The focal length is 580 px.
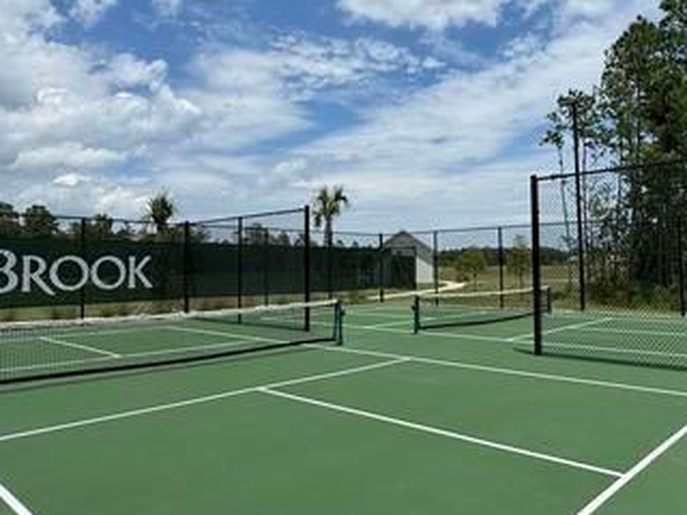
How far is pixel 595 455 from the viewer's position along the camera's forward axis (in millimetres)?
4728

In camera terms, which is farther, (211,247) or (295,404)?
(211,247)

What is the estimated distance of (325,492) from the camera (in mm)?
4192

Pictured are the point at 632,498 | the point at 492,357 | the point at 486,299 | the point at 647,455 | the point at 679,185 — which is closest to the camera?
the point at 632,498

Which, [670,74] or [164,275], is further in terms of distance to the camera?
[670,74]

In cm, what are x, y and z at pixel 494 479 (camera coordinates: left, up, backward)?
(-113, -163, -428)

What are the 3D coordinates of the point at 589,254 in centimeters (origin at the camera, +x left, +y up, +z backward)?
(-849, 13, -1936)

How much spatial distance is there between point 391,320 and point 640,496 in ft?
40.2

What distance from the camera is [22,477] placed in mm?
4761

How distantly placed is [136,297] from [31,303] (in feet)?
9.31

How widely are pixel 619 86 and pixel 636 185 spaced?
8.55 m

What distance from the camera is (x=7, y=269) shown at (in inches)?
613

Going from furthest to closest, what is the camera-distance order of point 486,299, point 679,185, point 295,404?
point 486,299 → point 679,185 → point 295,404

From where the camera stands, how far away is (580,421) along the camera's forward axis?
573 cm

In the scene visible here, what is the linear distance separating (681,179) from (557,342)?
10.3 metres

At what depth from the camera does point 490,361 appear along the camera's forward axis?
924cm

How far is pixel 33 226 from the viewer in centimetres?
1667

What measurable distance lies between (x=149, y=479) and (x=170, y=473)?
0.17 m

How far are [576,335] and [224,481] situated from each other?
374 inches

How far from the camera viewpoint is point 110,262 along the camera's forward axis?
1733cm

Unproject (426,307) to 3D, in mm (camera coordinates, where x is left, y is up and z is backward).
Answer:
(-2933, -1699, -19953)

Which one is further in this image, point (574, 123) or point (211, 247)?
point (574, 123)

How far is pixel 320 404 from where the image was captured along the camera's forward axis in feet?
22.4
